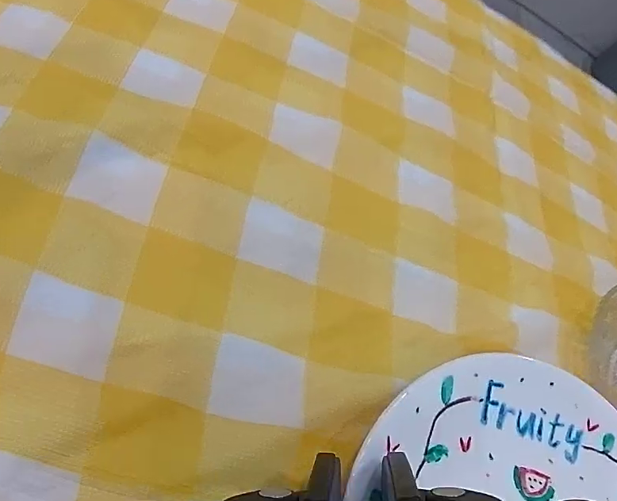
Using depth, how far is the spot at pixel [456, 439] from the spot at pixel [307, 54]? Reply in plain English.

The Euclidean distance from the spot at pixel [456, 439] to the spot at pixel [307, 54] measures 0.188 metres.

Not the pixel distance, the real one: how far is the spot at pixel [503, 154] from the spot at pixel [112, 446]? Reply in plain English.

The distance of the spot at pixel [503, 154] from the spot at pixel [112, 446] is about 0.253 metres.

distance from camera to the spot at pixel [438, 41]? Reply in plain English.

Relative to the camera, the spot at pixel [438, 41] sits at a depth of 0.341 metres.

